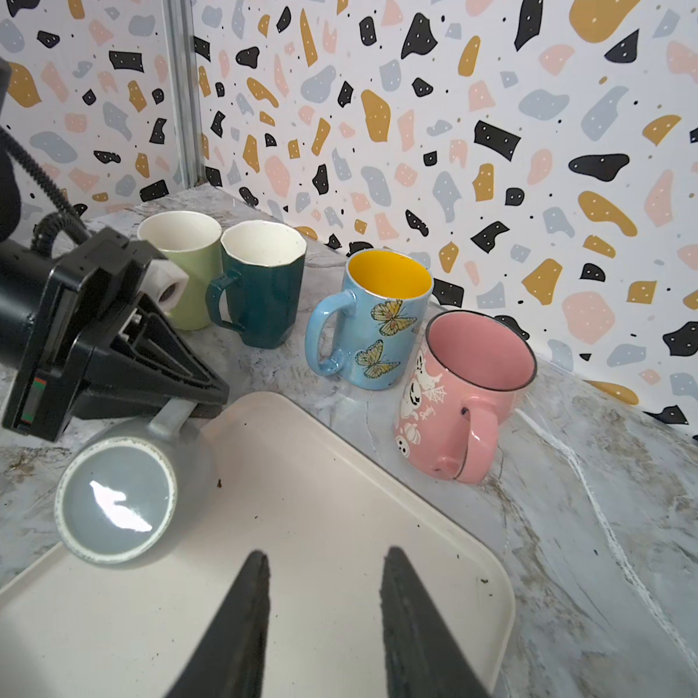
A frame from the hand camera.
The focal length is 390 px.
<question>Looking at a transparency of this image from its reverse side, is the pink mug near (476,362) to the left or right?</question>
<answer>left</answer>
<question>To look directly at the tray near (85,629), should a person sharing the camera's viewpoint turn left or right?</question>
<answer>left</answer>
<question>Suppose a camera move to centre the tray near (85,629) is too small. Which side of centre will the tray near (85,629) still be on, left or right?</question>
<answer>left</answer>
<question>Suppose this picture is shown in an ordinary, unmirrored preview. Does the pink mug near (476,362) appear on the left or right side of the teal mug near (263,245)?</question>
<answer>right</answer>
